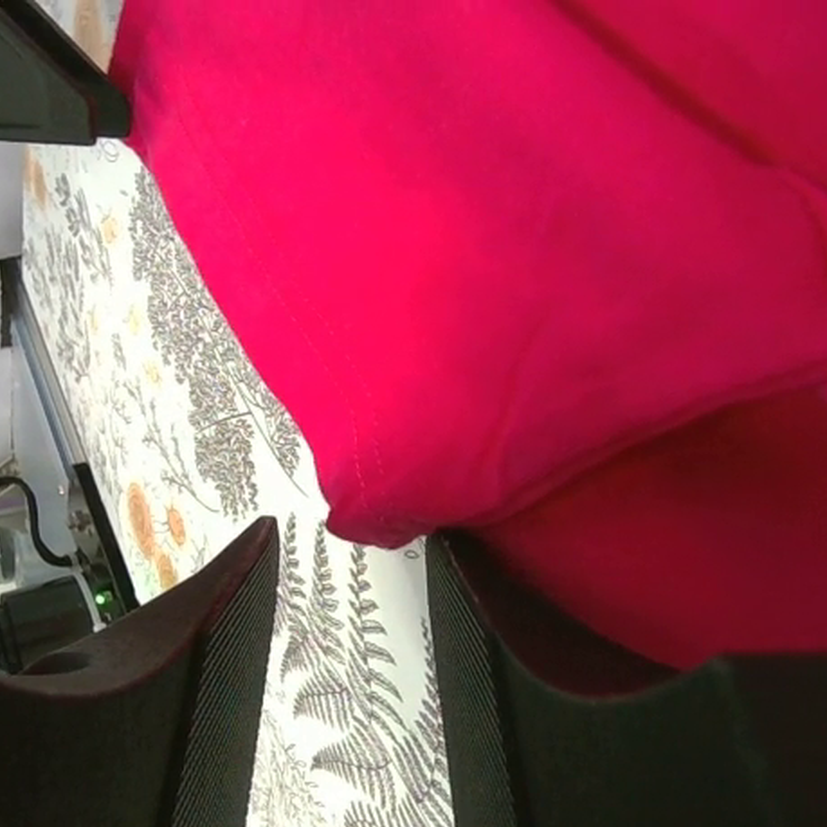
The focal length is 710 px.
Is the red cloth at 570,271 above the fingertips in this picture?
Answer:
yes
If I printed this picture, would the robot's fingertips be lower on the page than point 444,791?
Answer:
no
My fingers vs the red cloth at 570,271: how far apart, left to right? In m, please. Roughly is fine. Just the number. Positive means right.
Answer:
0.03
